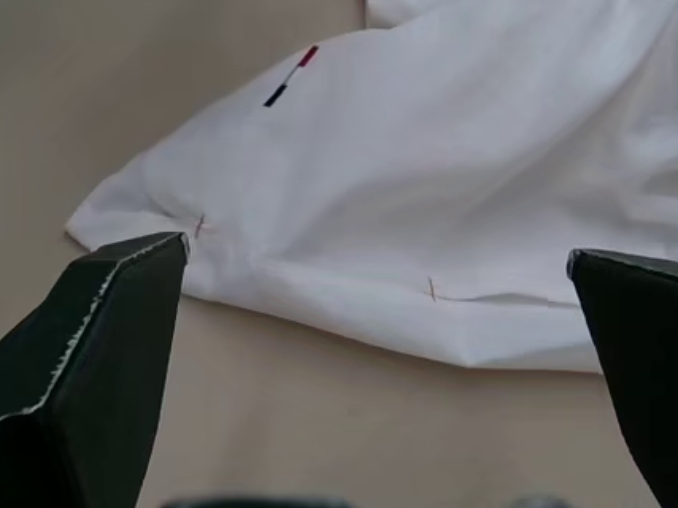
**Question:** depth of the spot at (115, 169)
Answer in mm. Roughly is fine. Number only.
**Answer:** 236

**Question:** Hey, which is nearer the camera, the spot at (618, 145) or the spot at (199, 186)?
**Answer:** spot at (199, 186)

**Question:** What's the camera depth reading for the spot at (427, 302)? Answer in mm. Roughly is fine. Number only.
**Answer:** 226

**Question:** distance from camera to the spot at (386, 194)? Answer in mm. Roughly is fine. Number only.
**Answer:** 225

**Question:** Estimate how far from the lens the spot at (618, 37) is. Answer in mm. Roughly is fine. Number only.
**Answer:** 253

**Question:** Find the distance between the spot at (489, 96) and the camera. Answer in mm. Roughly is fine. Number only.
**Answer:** 239

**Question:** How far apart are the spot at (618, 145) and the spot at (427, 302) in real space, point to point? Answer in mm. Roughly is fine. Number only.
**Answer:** 118

